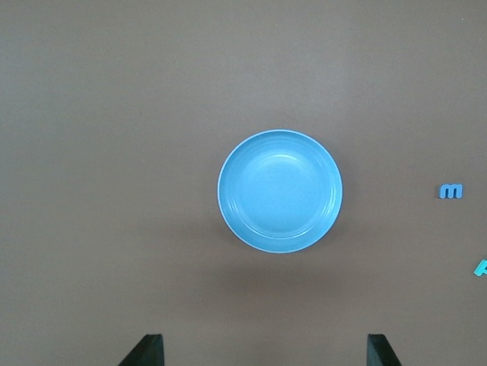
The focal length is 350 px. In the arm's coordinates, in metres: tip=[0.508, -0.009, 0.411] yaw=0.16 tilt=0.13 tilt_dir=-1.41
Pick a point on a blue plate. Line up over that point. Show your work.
Blue plate: pixel (280, 188)
Going straight down, the gripper lands at: (281, 194)
Error right in the image: about -0.002 m
Error up in the image: about 0.009 m
Image right, in the arm's axes = (cos(yaw), sin(yaw)) = (cos(0.16), sin(0.16)) = (0.987, 0.159)
Image up, in the arm's axes = (-sin(yaw), cos(yaw)) = (-0.159, 0.987)
Move = error right * image right + error up * image up = -0.002 * (0.987, 0.159) + 0.009 * (-0.159, 0.987) = (-0.003, 0.009) m
Target = tip + move = (0.508, -0.009) + (-0.003, 0.009) = (0.505, 0.000) m
Length of the move = sqrt((-0.003)^2 + 0.009^2) = 0.009 m
Lined up already (within 0.02 m)? 0.009 < 0.02, so yes
